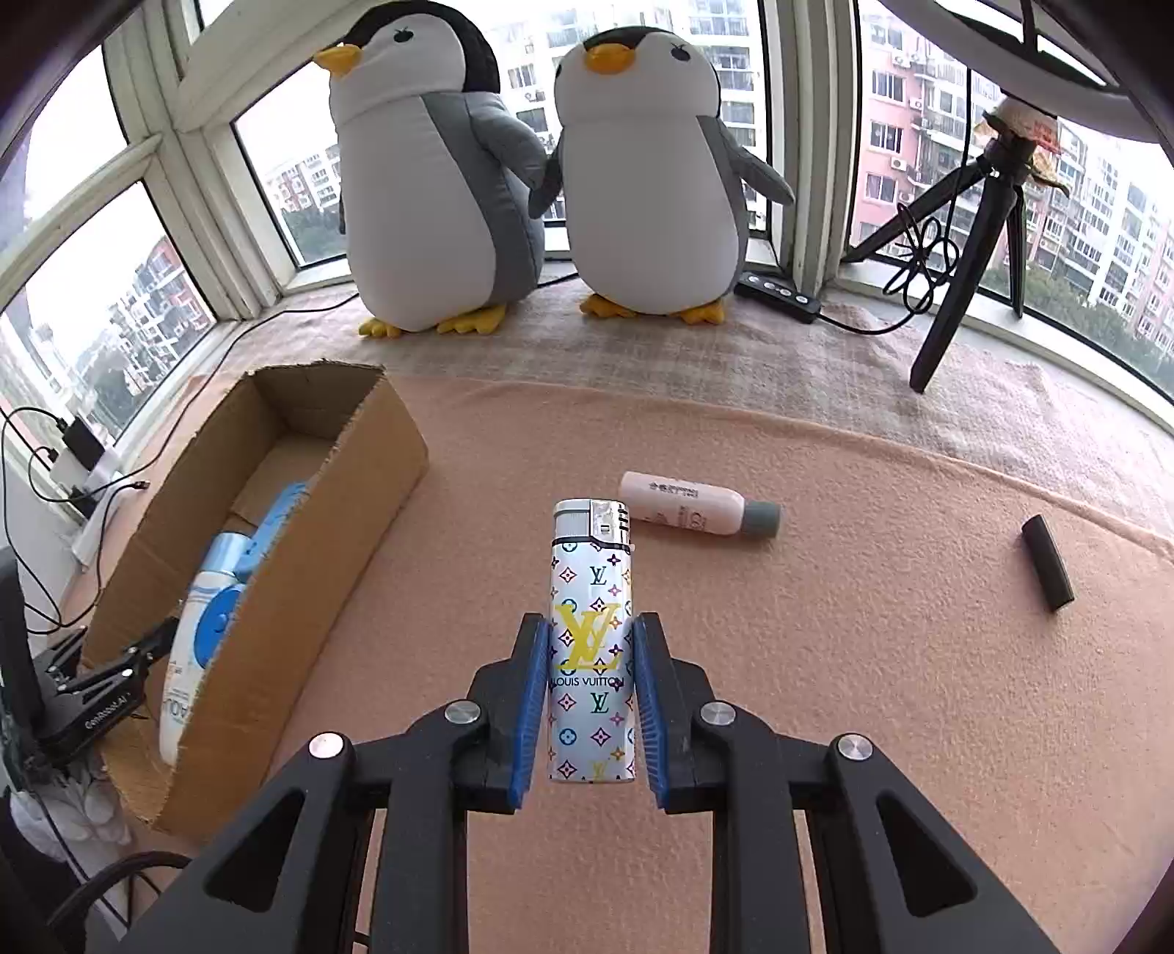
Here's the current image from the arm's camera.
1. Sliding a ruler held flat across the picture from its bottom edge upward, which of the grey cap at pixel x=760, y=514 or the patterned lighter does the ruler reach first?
the patterned lighter
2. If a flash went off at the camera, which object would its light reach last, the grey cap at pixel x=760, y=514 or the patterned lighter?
the grey cap
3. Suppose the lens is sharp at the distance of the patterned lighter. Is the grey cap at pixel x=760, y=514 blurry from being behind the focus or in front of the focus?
behind the focus
